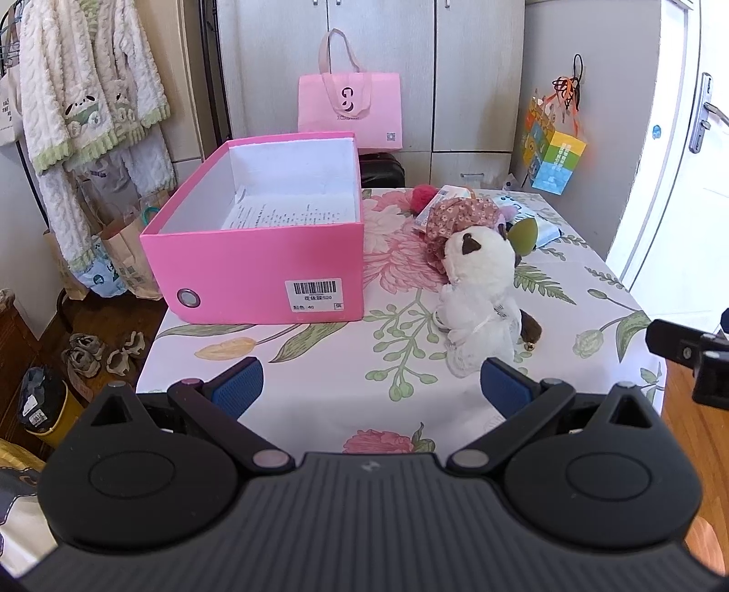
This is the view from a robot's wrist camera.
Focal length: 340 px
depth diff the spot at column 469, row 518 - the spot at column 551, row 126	-70 centimetres
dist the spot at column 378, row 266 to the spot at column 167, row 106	104 centimetres
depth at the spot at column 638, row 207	62 centimetres
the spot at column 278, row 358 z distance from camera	29 centimetres
